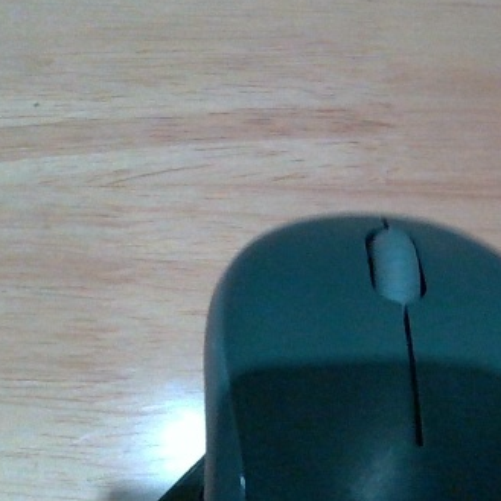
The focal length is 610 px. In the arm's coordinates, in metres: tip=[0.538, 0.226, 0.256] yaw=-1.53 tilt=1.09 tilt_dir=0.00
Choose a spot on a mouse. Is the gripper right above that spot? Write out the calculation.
Mouse: pixel (395, 471)
Where the gripper would land: (378, 475)
Gap right in the image ≈ -0.002 m
Gap up in the image ≈ -0.008 m
Image right, in the arm's axes = (cos(yaw), sin(yaw)) = (cos(-1.53), sin(-1.53)) = (0.041, -0.999)
Image up, in the arm's axes = (-sin(yaw), cos(yaw)) = (0.999, 0.041)
Move = gap right * image right + gap up * image up = -0.002 * (0.041, -0.999) + (-0.008) * (0.999, 0.041) = (-0.008, 0.002) m
New position = tip + move = (0.538, 0.226) + (-0.008, 0.002) = (0.530, 0.228) m
Length of the move = sqrt((-0.008)^2 + 0.002^2) = 0.008 m
Lined up (within 0.02 m)? 0.008 < 0.02, so yes
